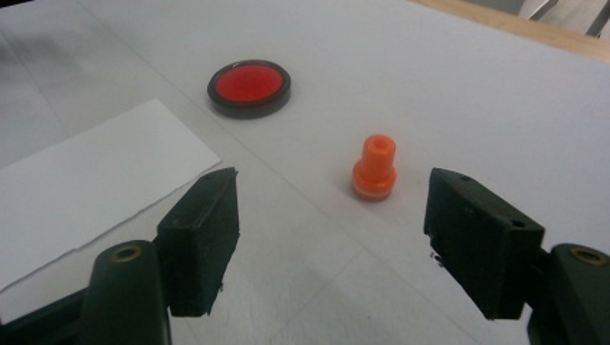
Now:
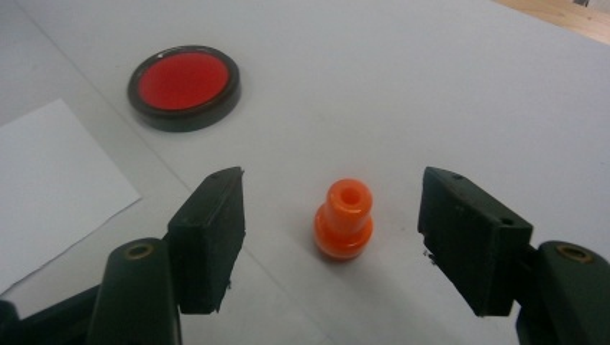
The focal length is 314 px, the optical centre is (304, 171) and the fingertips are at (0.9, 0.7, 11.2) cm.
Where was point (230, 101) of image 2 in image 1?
[284, 98]
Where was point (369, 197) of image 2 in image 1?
[393, 144]
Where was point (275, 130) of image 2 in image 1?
[319, 118]
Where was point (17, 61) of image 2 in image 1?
[122, 74]
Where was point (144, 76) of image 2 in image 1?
[220, 80]
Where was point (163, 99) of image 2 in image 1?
[234, 95]
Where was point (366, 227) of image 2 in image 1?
[391, 173]
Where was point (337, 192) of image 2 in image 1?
[370, 141]
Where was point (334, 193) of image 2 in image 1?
[368, 142]
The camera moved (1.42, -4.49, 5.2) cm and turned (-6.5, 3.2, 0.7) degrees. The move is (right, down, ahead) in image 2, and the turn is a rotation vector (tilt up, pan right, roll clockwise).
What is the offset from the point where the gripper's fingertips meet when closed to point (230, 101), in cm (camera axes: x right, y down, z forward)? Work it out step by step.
Match in image 1: (284, 98)
Lens distortion: small
With the camera's turn undone = (284, 98) rotated by (6.5, -3.2, -0.7) degrees = (264, 59)
Shift in y = 59 − 101 = -42 px
Pixels from centre = 59 − 171 = -112 px
Depth = (focal length × move down − pixels from centre × move ahead) ÷ shift = (314 × (-4.49) − (-112) × 5.2) ÷ (-42) = (-1409.86 − (-582.4)) ÷ (-42) = -827.46 ÷ (-42) = 19.7 cm
Right of the camera = (x − centre x) × depth ÷ focal length = (230 − 304) × 19.7 ÷ 314 = -4.6 cm
Down from the camera = (y − centre y) × depth ÷ focal length = (101 − 171) × 19.7 ÷ 314 = -4.4 cm
Offset = (right, down, depth) − fingertips = (-4.6, -4.4, 19.7) − (0.9, 0.7, 11.2) = (-5.5, -5.1, 8.5) cm
Between the fingers? no
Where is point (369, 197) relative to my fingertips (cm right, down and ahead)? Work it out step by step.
Match in image 1: (393, 144)
Lens distortion: small
With the camera's turn undone = (393, 144) rotated by (6.5, -3.2, -0.7) degrees = (375, 107)
Shift in y = 107 − 197 = -90 px
Pixels from centre = 107 − 171 = -64 px
Depth = (focal length × move down − pixels from centre × move ahead) ÷ shift = (314 × (-4.49) − (-64) × 5.2) ÷ (-90) = (-1409.86 − (-332.8)) ÷ (-90) = -1077.06 ÷ (-90) = 12.0 cm
Right of the camera = (x − centre x) × depth ÷ focal length = (369 − 304) × 12.0 ÷ 314 = 2.5 cm
Down from the camera = (y − centre y) × depth ÷ focal length = (197 − 171) × 12.0 ÷ 314 = 1.0 cm
Offset = (right, down, depth) − fingertips = (2.5, 1.0, 12.0) − (0.9, 0.7, 11.2) = (1.6, 0.3, 0.8) cm
Between the fingers? maybe
